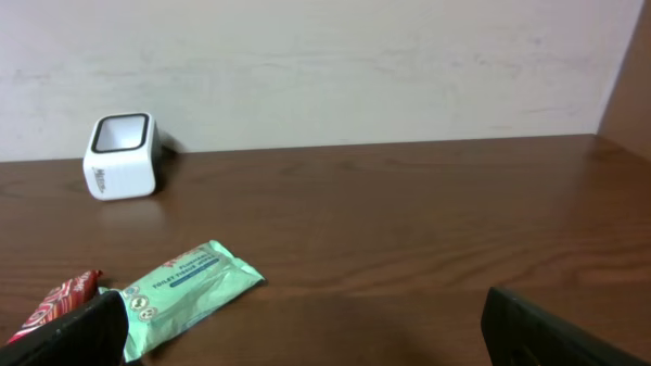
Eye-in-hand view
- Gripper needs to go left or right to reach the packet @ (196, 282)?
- For the packet @ (196, 282), it's left.
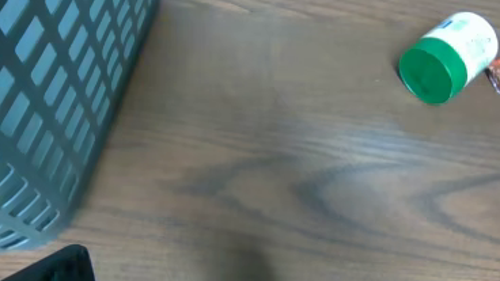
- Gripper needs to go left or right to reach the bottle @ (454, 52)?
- For the bottle @ (454, 52), it's right.
